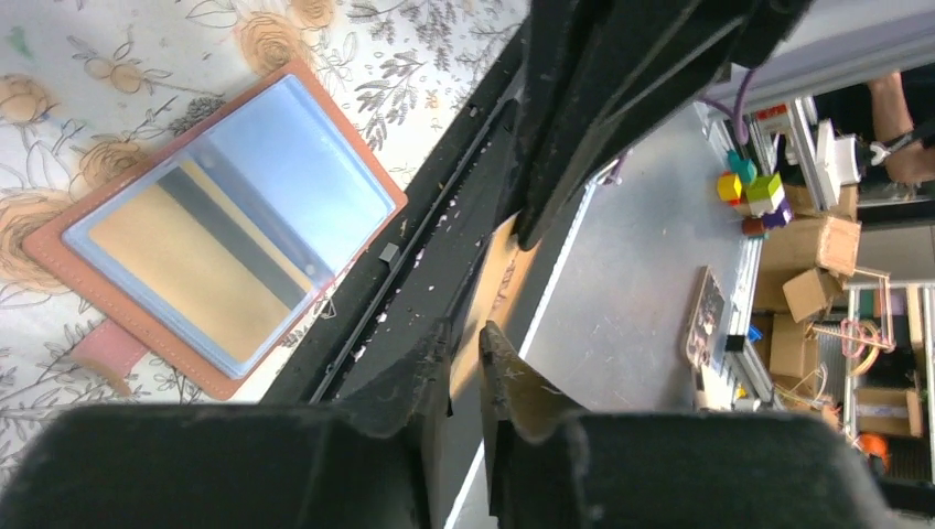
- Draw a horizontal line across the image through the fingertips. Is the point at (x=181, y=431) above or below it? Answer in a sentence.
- The point at (x=181, y=431) appears below the fingertips in the image.
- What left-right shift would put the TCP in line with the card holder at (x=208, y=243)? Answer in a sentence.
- The left-right offset of the card holder with respect to the end effector is 120 mm left.
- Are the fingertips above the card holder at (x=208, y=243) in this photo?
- No.
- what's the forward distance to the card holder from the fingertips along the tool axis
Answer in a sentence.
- The along-axis distance from the fingertips to the card holder works out to 70 mm.
